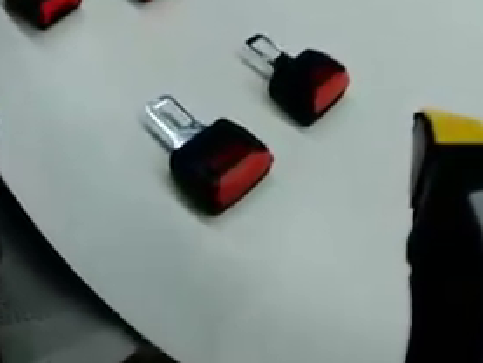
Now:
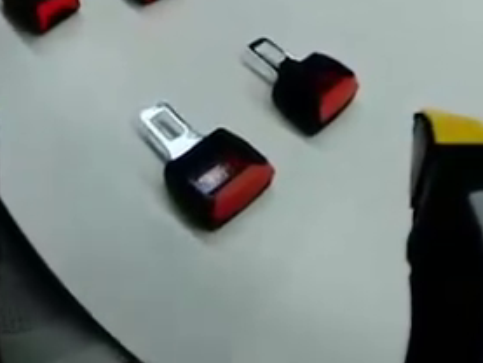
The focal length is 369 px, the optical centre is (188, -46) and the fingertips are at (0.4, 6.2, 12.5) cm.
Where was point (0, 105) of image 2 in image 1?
[2, 104]
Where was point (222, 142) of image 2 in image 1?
[224, 131]
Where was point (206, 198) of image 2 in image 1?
[210, 184]
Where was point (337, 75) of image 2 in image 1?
[329, 70]
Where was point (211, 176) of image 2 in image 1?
[214, 163]
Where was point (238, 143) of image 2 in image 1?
[239, 133]
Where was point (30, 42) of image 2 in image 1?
[33, 37]
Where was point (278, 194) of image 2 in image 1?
[276, 181]
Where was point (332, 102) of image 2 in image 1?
[325, 95]
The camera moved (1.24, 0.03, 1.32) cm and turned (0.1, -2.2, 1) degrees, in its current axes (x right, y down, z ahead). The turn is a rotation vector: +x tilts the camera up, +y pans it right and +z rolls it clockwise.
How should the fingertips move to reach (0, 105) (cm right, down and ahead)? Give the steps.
In image 1: (2, 104)
Lens distortion: too large to triangulate
Depth ~ 22.6 cm
Right of the camera ~ -13.6 cm
Down from the camera ~ 10.9 cm
Offset = (right, down, depth) - fingertips = (-13.6, 10.9, 22.6) - (0.4, 6.2, 12.5) = (-14.0, 4.7, 10.1) cm
Is that point where the fingertips would close? no
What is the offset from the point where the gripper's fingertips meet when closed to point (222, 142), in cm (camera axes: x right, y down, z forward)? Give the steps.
In image 1: (224, 131)
Lens distortion: large, but it mostly cancels out here
Without the rotation = (224, 131) rotated by (-0.1, 2.2, -1) degrees = (242, 132)
Disparity in x = 242 - 222 = 20 px
Pixels from centre = 242 - 188 = 54 px
Depth = (focal length * move right - pixels from centre * move ahead) / disparity = (369 * 1.24 - 54 * 1.32) / 20 = (457.56 - 71.28) / 20 = 386.28 / 20 = 19.3 cm
Right of the camera ~ 2.0 cm
Down from the camera ~ 10.8 cm
Offset = (right, down, depth) - fingertips = (2.0, 10.8, 19.3) - (0.4, 6.2, 12.5) = (1.6, 4.6, 6.8) cm
Is that point where the fingertips would close? no
